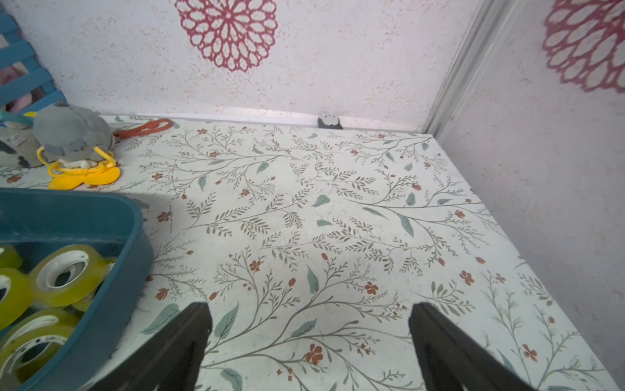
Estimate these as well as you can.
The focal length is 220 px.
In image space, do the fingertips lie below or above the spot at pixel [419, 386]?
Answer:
Above.
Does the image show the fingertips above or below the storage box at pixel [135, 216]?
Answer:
Below.
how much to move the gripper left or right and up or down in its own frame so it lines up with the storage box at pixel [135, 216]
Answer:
17.2 cm left, then 2.8 cm down.
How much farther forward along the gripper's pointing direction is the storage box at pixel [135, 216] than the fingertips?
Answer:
11.8 cm.
